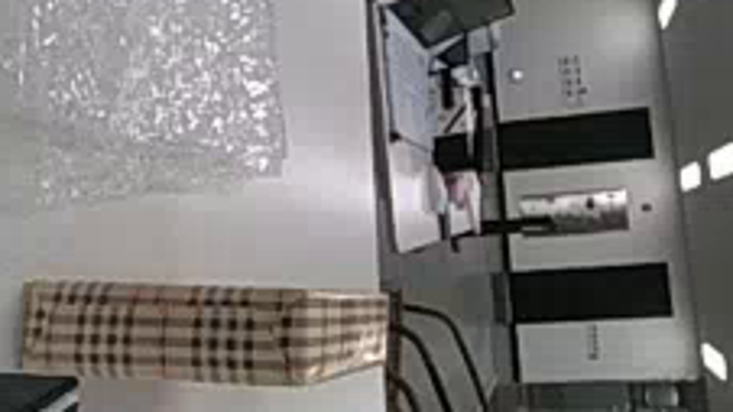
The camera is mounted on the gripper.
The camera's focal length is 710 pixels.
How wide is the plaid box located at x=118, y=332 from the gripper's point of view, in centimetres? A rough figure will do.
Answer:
~3 centimetres.
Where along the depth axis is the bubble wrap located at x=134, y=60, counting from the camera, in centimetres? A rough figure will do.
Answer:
~29 centimetres.
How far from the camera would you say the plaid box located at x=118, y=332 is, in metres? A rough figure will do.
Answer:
~0.23 metres.
